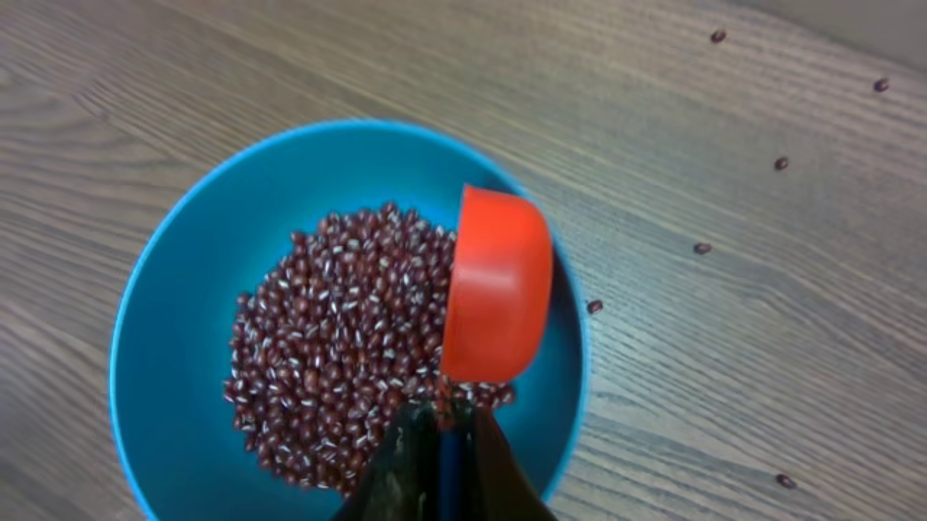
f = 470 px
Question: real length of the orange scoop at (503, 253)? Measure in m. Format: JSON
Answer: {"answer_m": 0.055}

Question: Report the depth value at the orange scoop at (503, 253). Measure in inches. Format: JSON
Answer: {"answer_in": 5.1}

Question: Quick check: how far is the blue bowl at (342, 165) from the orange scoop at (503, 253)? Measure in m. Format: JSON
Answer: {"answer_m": 0.099}

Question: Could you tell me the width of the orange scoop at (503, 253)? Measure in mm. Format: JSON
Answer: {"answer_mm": 29}

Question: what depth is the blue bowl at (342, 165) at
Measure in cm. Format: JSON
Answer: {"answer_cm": 19.7}

